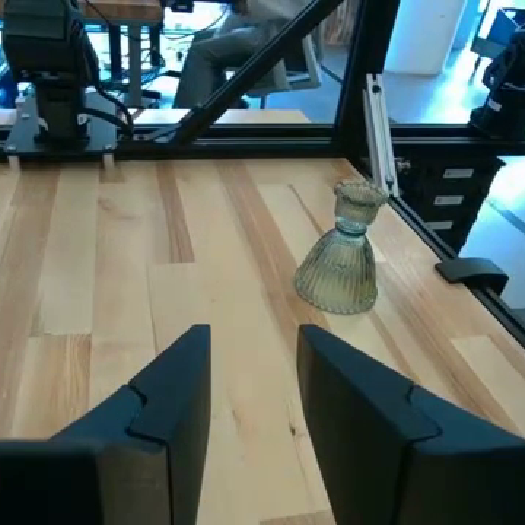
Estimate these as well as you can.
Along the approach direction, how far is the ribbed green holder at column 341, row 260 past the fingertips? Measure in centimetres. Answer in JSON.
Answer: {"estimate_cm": 25.7}
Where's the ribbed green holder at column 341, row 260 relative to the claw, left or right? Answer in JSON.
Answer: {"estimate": "right"}
